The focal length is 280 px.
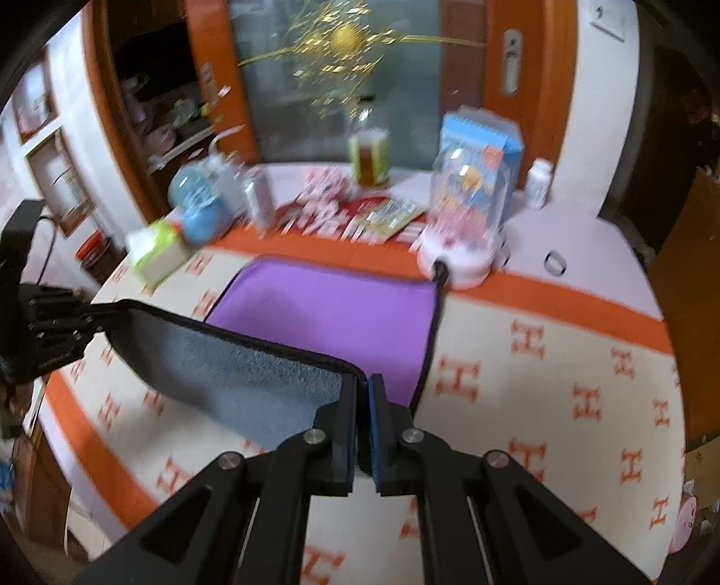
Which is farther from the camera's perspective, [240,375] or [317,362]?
[240,375]

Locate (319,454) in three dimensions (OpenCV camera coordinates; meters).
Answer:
(-0.013, 0.044, 0.075)

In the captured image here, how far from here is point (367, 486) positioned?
21.4cm

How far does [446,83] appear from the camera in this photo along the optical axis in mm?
430

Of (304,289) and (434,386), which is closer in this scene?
(434,386)

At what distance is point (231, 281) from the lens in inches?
14.68

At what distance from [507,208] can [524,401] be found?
1.196 feet

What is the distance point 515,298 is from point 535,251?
5.17 inches

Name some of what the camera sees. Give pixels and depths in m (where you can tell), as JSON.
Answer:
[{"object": "small ring", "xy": [556, 263]}, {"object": "towel", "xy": [333, 311], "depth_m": 0.333}]

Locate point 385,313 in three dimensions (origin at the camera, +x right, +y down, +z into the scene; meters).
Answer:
(0.029, 0.005, 0.325)

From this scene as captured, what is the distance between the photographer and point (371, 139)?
432mm

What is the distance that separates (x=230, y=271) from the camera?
401 mm

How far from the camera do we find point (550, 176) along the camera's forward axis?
0.42 metres

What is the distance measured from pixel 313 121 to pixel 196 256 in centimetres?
46.6

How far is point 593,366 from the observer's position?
0.26 meters

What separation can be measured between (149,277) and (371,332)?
401 mm

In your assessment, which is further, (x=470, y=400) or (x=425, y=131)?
(x=425, y=131)

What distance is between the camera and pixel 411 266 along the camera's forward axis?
38.0 cm
